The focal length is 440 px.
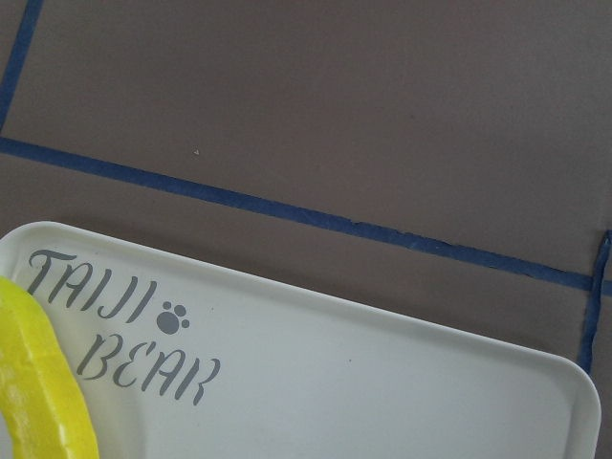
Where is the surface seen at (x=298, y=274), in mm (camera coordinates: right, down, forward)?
(-5, 27, 281)

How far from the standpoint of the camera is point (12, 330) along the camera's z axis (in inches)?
9.35

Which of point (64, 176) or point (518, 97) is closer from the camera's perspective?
point (64, 176)

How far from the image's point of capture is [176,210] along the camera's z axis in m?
0.281

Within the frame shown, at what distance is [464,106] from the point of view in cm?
29.8

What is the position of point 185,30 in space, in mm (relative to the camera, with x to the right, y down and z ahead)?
(-80, -133, 293)

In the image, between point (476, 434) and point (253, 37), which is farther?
point (253, 37)

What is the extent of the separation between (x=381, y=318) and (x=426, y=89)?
0.155m

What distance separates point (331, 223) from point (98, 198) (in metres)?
0.147

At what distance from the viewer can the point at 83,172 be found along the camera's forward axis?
0.280 meters

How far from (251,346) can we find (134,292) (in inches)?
3.13

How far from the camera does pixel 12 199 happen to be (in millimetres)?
276

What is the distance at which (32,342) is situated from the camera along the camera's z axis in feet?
0.788

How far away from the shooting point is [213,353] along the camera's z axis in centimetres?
27.2

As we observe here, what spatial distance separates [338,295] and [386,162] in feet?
0.302

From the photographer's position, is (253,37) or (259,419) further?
(253,37)

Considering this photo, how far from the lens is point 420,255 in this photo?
287 millimetres

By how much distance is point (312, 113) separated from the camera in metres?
0.292

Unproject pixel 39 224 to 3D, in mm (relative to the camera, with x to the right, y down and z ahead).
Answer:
(-160, -5, 266)

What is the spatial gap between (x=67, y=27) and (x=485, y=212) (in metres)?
0.299
